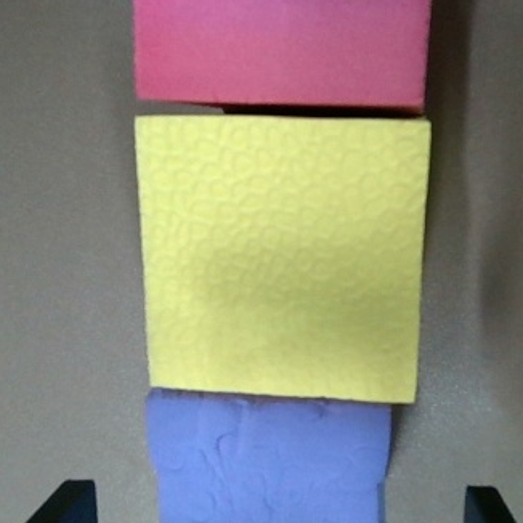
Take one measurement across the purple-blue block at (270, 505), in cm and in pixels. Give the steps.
Actual size ≈ 5.2 cm
Edge pixels: (160, 498), (380, 513)
Size in pixels = √((380 - 160)² + (513 - 498)²) = 221 px
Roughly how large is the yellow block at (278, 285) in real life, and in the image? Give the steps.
Actual size ≈ 5.8 cm
Edge pixels: (276, 394), (283, 118)
Size in pixels = √((283 - 276)² + (394 - 118)²) = 276 px
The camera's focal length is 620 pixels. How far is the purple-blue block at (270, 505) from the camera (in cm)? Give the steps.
Depth = focal length · actual size / size in pixels = 620 · 5.2 / 221 = 14.6 cm
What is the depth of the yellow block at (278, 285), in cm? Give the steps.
Depth = focal length · actual size / size in pixels = 620 · 5.8 / 276 = 13.0 cm
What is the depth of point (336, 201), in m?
0.124
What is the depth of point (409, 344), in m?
0.129
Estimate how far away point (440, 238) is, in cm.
18.9
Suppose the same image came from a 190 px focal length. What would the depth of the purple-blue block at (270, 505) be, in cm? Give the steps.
Depth = focal length · actual size / size in pixels = 190 · 5.2 / 221 = 4.5 cm
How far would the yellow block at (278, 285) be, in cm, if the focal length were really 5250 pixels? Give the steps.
Depth = focal length · actual size / size in pixels = 5250 · 5.8 / 276 = 110.3 cm
